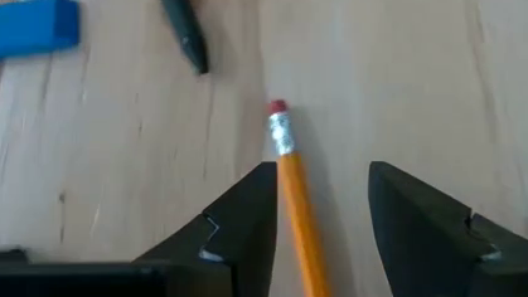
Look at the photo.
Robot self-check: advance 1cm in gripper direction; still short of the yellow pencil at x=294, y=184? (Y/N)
Y
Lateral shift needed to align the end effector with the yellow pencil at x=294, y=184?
left: 10mm
